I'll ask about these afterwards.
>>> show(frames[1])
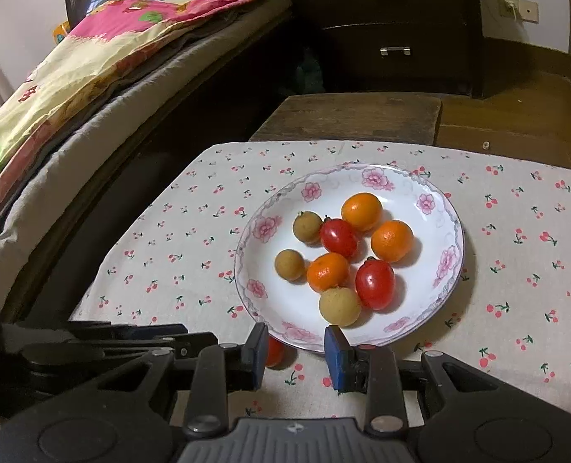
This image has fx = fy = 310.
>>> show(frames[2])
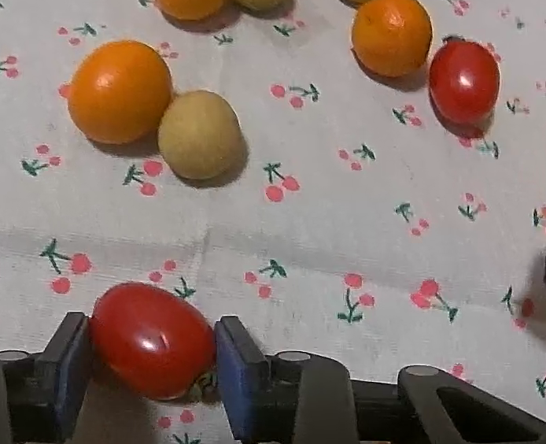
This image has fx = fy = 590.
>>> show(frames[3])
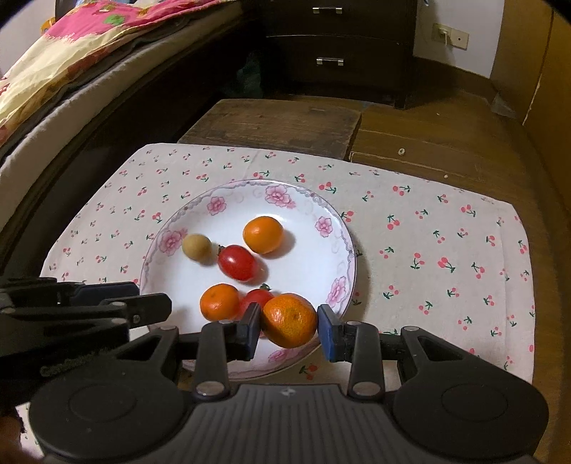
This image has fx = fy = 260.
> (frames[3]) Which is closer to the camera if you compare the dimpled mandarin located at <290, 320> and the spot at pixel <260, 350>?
the dimpled mandarin located at <290, 320>
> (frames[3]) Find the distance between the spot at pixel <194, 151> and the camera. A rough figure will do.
36 cm
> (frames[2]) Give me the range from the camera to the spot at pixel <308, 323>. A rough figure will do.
19 cm
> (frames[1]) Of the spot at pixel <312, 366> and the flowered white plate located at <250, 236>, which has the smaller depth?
the spot at pixel <312, 366>
